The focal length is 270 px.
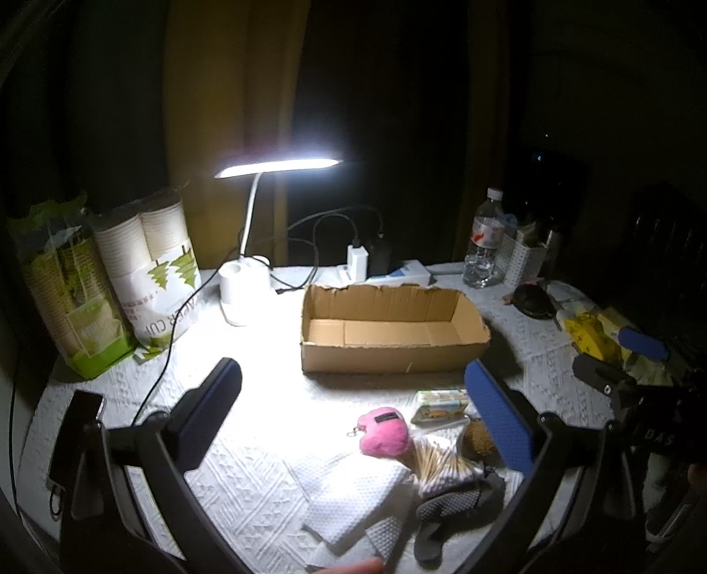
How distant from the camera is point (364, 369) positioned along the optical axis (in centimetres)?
35.1

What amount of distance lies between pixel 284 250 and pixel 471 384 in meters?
0.640

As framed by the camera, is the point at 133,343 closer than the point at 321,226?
Yes

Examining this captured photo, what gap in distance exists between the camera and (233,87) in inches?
14.88

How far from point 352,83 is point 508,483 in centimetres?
86.5

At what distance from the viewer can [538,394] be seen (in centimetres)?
32.5

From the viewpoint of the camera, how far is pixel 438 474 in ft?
0.696

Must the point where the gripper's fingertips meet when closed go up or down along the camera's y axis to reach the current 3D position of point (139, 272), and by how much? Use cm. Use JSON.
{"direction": "up", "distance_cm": 5.2}

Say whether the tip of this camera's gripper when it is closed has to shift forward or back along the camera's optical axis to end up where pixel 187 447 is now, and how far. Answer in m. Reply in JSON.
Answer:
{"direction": "back", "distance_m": 0.071}

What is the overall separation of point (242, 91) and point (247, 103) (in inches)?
1.44

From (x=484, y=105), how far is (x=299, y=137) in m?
0.768

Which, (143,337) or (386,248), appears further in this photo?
(386,248)

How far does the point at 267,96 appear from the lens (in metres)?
0.439

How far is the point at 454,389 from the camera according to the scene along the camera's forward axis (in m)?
0.345

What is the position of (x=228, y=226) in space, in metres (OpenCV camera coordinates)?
(-0.266, -0.127, 0.532)

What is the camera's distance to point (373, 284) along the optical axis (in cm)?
52.2

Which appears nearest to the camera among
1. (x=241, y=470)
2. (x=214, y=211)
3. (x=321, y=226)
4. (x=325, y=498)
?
(x=325, y=498)

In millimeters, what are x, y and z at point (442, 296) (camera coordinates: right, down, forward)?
(152, 18, 440)

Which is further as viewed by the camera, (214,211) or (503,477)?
(214,211)

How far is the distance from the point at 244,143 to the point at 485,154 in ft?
2.982

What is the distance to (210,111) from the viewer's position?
14.92 inches

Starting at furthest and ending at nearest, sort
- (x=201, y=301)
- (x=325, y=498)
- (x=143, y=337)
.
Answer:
(x=201, y=301)
(x=143, y=337)
(x=325, y=498)

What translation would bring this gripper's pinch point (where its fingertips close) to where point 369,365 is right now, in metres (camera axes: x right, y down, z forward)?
(0.023, 0.070, 0.214)

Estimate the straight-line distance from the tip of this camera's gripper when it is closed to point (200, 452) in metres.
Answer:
0.083

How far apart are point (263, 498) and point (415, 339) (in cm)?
32.0

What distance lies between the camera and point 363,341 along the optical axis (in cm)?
41.1

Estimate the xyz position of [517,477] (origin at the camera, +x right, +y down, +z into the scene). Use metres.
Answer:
(0.199, 0.232, 0.219)
